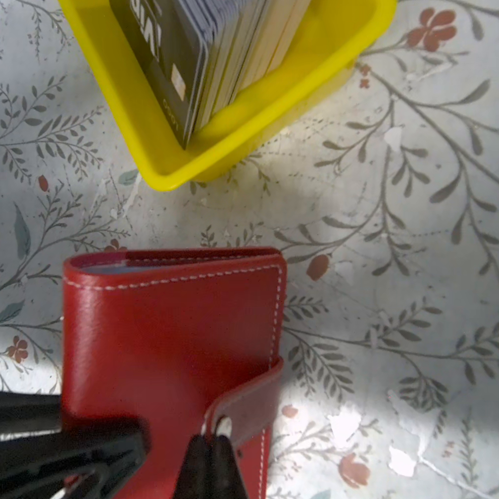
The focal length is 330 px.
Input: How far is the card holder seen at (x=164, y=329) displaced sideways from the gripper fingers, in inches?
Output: That's 0.6 inches to the left.
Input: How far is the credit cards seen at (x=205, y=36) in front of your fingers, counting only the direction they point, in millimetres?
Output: 66 millimetres ahead.
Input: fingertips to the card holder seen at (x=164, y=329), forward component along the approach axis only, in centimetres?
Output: Roughly 1.6 centimetres.
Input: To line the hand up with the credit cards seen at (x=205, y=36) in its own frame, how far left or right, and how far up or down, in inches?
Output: Move 0.2 inches to the left and 4.0 inches up.
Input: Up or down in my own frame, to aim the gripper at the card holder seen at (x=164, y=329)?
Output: In gripper coordinates, pointing straight at the card holder seen at (x=164, y=329) requires the gripper to move up.
